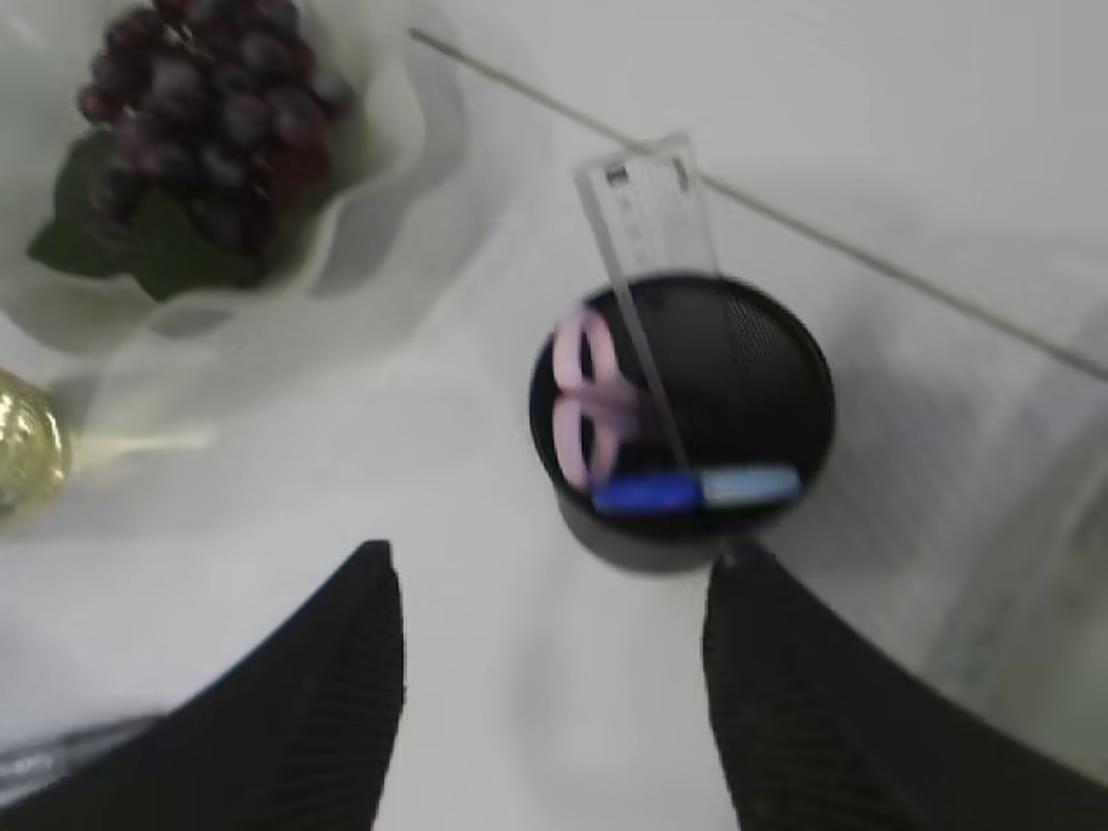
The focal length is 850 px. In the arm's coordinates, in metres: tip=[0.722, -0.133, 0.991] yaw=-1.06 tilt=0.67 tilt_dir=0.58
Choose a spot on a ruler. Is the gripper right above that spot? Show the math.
Ruler: pixel (637, 232)
Spot straight below the gripper: (569, 582)
Gap right in the image: about 0.022 m
Gap up in the image: about 0.088 m
Image right, in the arm's axes = (cos(yaw), sin(yaw)) = (cos(-1.06), sin(-1.06)) = (0.489, -0.872)
Image up, in the arm's axes = (-sin(yaw), cos(yaw)) = (0.872, 0.489)
Move = gap right * image right + gap up * image up = 0.022 * (0.489, -0.872) + 0.088 * (0.872, 0.489) = (0.087, 0.024) m
Target = tip + move = (0.722, -0.133) + (0.087, 0.024) = (0.809, -0.109) m
Length of the move = sqrt(0.087^2 + 0.024^2) = 0.090 m
Lined up (within 0.02 m)? 0.090 >= 0.02, so no
